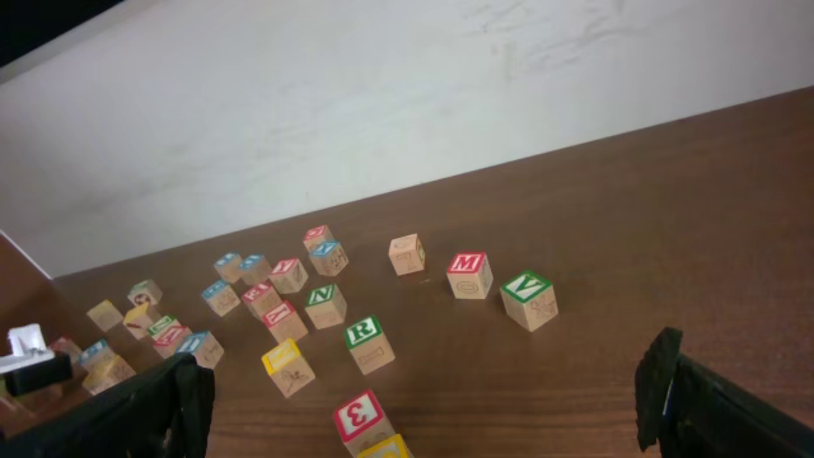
In the direction the gripper is pointing, how far off is the cube at x=289, y=370?
Answer: 7.7 in.
Measured only along the gripper's pointing direction, how far away from the fingertips is the block at x=529, y=300?
Answer: 7.4 in.
How much left-right adjustment before the fingers are lined up with the block at x=529, y=300?
Answer: Right: 3.7 in.
Find the left/right offset of the cube at x=289, y=370 relative to the tips of the gripper.
Answer: Left: 3.9 in.
